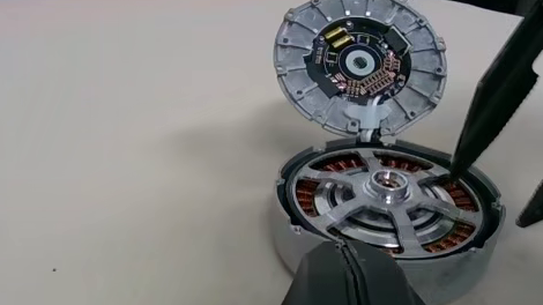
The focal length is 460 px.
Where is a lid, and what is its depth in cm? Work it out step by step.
Location: (361, 60)
Edge pixels: (275, 43), (445, 81)
Apparent size = √((445 − 275)² + (81 − 43)²) = 174 px
Physical size ≈ 8.1 cm
Depth = focal length × physical size ÷ apparent size = 460 × 8.1 ÷ 174 = 21.4 cm
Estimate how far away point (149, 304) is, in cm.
16.1
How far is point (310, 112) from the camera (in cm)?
21.3
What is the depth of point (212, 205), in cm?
21.2
